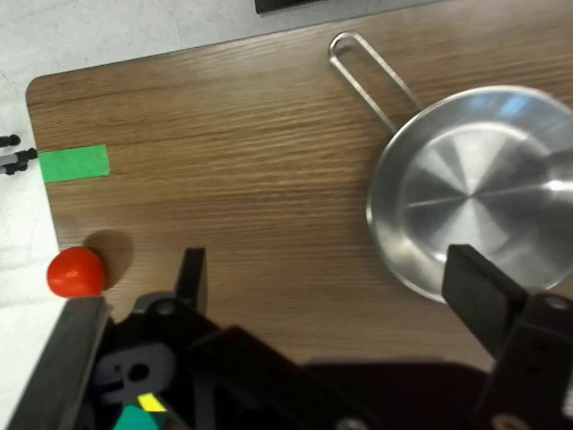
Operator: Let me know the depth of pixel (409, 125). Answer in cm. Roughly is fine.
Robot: 28 centimeters
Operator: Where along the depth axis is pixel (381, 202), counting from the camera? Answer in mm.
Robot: 301 millimeters
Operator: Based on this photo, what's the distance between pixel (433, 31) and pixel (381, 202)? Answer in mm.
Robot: 112 millimeters
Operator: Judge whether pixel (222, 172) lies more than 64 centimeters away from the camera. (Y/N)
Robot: N
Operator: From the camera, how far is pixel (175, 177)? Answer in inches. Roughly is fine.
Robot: 13 inches
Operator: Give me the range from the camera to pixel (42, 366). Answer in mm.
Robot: 88 millimeters
